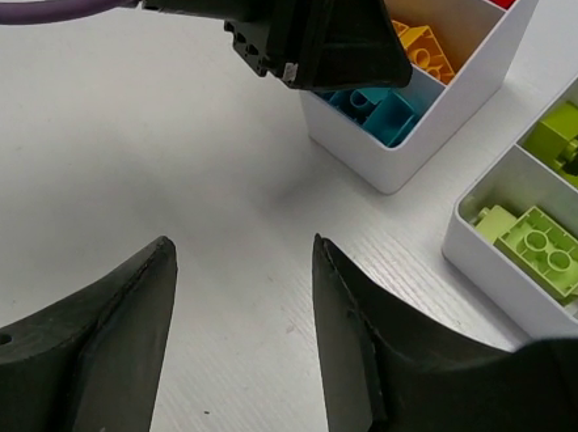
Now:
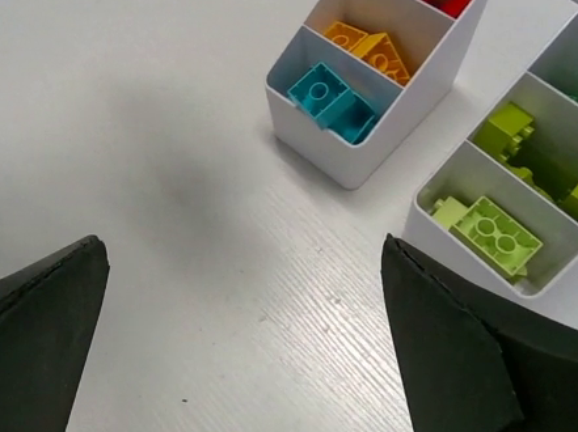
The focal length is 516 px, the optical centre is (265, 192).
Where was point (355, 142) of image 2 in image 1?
[392, 144]
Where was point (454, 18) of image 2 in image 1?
[505, 9]
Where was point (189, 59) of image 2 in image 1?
[222, 55]
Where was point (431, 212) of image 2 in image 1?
[475, 222]
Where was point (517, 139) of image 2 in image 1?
[574, 143]
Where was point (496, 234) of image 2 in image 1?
[548, 249]
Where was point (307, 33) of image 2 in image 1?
hidden
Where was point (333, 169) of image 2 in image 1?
[369, 172]
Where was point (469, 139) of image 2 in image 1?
[519, 143]
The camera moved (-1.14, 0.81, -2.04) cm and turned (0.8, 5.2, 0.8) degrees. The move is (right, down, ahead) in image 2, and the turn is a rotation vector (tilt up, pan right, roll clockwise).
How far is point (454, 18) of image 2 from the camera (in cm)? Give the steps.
Match in image 1: (505, 9)
Lens distortion: small
Corrected for the turn = (505, 9) rotated by (-0.8, -5.2, -0.8) degrees = (447, 21)
Disparity in x = 447 - 454 = -7 px, too small to triangulate
Depth: about 35.4 cm
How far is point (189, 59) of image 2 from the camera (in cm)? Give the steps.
Match in image 1: (222, 55)
Lens distortion: small
Corrected for the turn = (222, 55) rotated by (-0.8, -5.2, -0.8) degrees = (173, 62)
Disparity in x = 173 - 189 = -16 px
Pixels from centre = 173 - 265 = -92 px
Depth = (focal length * move right - pixels from centre * move ahead) / disparity = (516 * (-1.14) - (-92) * (-2.04)) / (-16) = (-588.24 - 187.68) / (-16) = -775.92 / (-16) = 48.5 cm
